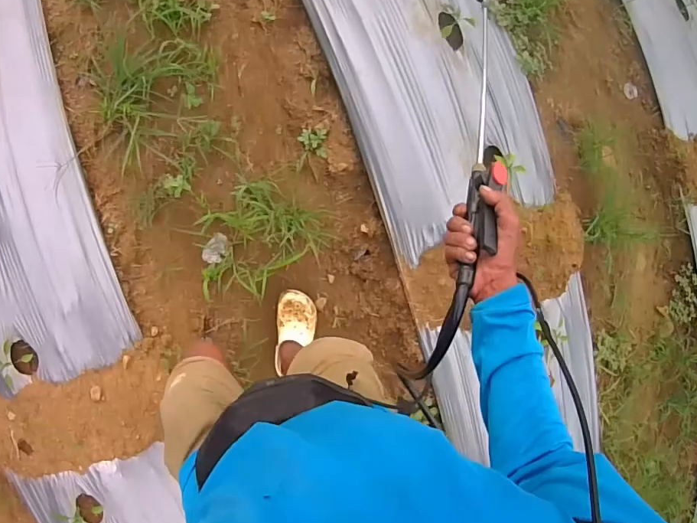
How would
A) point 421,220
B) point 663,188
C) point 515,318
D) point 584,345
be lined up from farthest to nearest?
point 663,188
point 584,345
point 421,220
point 515,318

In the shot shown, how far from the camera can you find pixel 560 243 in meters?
1.324

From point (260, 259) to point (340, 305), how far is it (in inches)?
10.79

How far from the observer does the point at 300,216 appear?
129.2 centimetres

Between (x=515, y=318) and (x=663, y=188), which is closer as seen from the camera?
(x=515, y=318)

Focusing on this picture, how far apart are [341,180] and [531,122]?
626 mm

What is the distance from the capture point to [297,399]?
1.835 feet

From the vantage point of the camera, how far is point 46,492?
104.1 centimetres

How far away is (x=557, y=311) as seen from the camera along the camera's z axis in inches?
50.69

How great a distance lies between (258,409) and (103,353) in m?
0.794

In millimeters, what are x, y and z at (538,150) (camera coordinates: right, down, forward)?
(594, -338, 1336)

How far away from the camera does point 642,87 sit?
1.568m

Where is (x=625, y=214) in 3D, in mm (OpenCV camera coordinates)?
(1111, -192, 1626)

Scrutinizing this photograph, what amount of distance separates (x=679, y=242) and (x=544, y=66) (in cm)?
95.2

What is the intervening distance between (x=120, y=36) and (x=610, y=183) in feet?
5.675

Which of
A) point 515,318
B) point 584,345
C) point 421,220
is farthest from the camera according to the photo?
point 584,345

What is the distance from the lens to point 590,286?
1.562m

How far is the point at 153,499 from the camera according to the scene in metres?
1.074

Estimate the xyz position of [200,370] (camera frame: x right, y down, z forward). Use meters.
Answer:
(-0.241, 0.180, 0.730)

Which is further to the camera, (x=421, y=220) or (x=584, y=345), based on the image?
(x=584, y=345)

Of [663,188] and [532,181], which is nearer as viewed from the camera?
[532,181]

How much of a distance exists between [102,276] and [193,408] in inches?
26.46

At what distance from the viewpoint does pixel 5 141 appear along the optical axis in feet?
3.246
